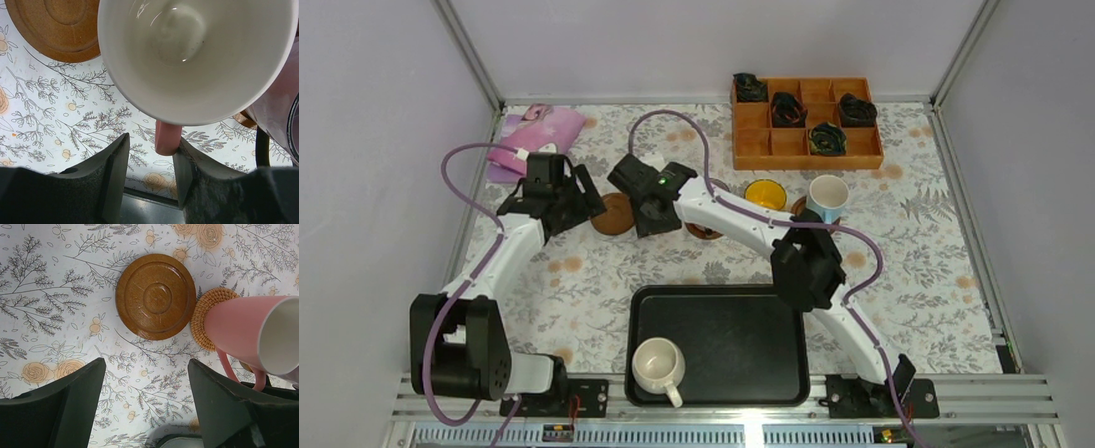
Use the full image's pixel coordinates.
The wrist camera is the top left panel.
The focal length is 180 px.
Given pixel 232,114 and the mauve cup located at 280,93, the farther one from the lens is the mauve cup located at 280,93.
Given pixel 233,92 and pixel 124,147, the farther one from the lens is pixel 124,147.
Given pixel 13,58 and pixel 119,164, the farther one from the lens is pixel 13,58.
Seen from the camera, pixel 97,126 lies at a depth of 21.8 cm.
